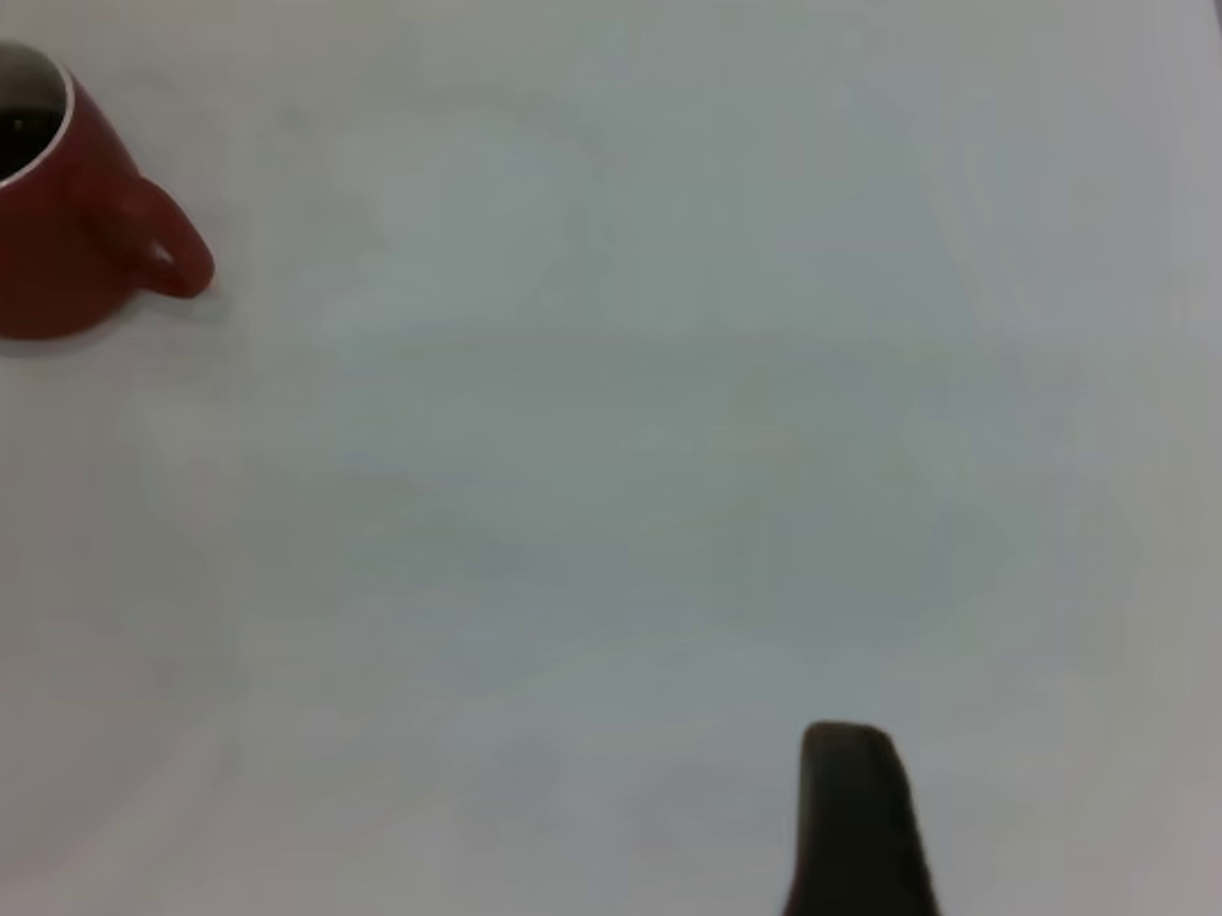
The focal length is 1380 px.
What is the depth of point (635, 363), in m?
0.554
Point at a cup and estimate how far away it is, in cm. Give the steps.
Pixel: (41, 252)
Edge pixels: (57, 64), (57, 336)
Span in pixels = 336 - 64 = 272 px
Physical span ~ 10.5 cm
Distance from the camera = focal length * physical span / span in pixels = 1380 * 10.5 / 272 = 53.3 cm
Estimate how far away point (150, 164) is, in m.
0.599
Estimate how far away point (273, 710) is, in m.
0.484
